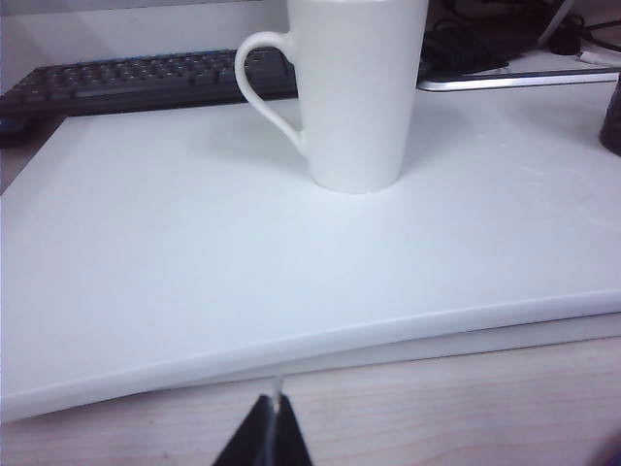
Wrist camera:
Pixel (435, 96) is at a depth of 18.0 inches.
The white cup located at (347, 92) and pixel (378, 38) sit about 1.4 inches from each other.
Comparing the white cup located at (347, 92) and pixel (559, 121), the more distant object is pixel (559, 121).
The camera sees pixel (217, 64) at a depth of 19.1 inches.
